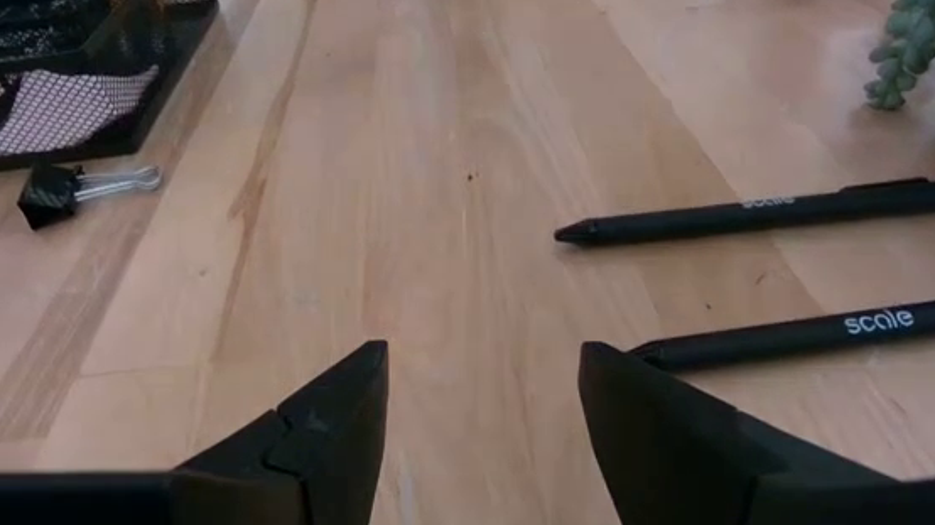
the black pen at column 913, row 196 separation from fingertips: 180 millimetres
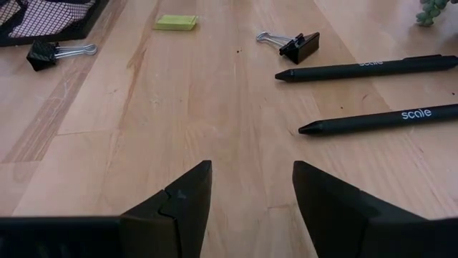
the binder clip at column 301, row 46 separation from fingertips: 128 millimetres
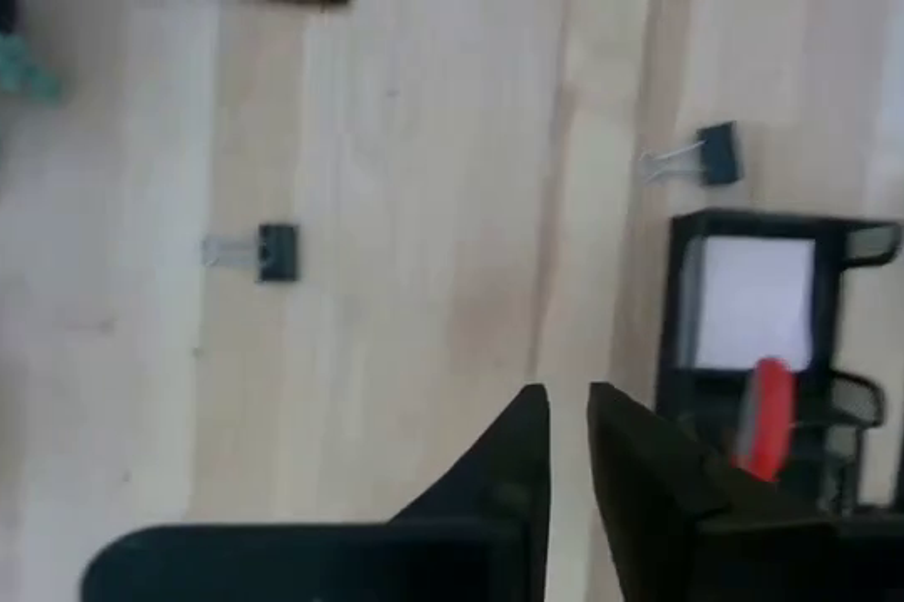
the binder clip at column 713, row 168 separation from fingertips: 236 millimetres
